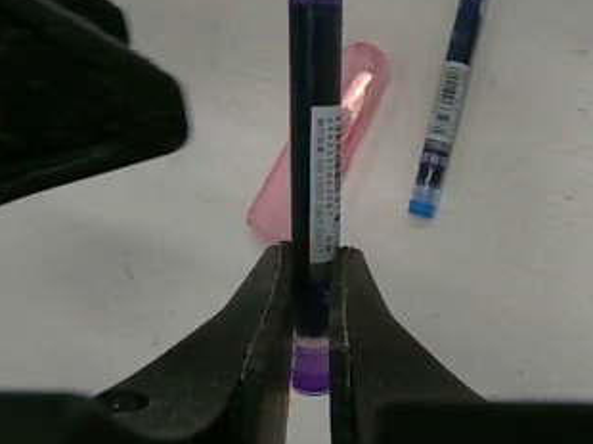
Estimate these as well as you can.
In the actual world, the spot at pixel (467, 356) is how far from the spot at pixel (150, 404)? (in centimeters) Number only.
20.4
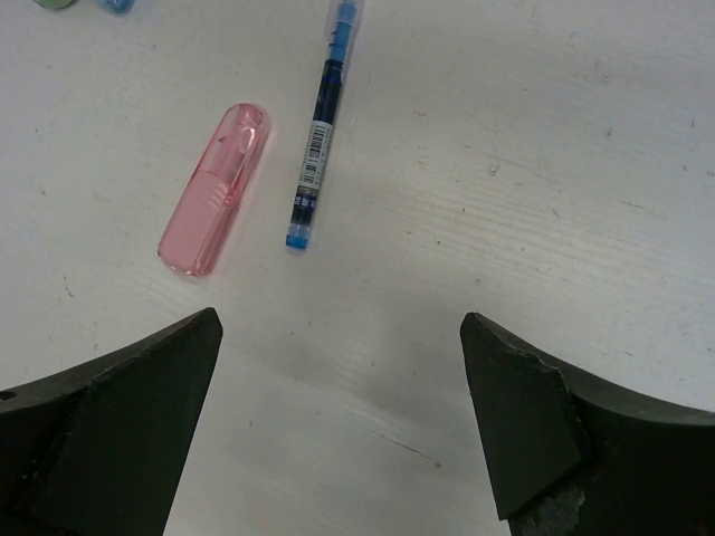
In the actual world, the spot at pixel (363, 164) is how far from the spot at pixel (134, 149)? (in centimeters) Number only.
12.2
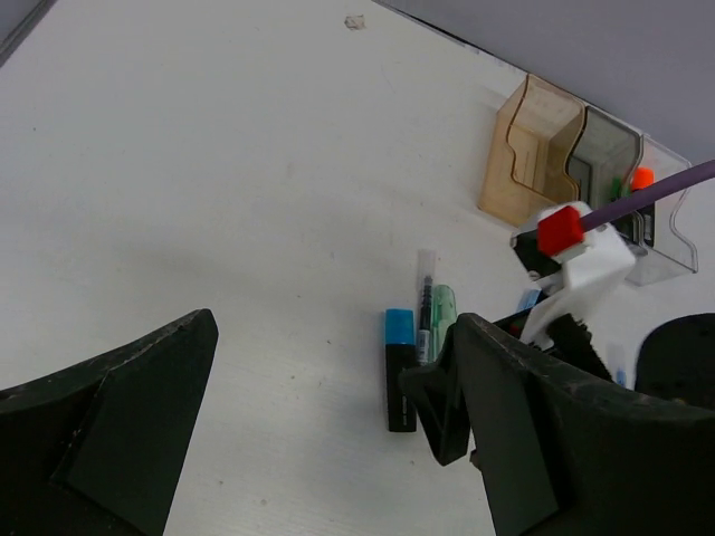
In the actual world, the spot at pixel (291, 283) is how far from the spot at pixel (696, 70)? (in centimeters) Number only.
59.1
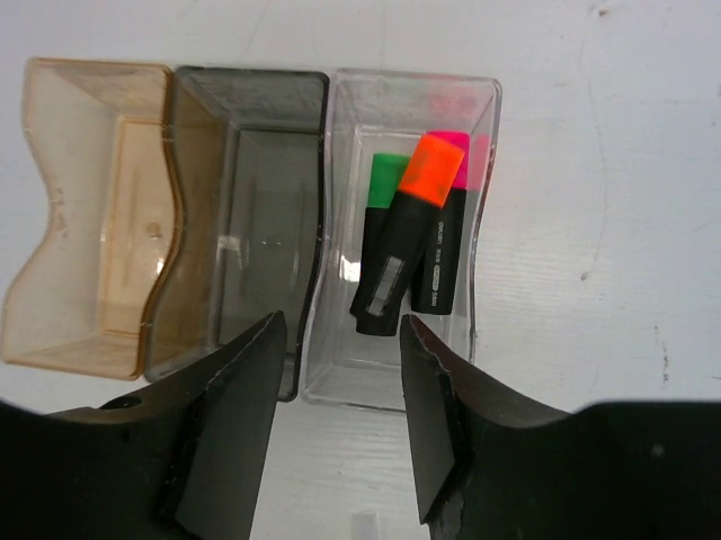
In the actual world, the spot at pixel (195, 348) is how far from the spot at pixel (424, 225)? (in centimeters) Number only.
15.5
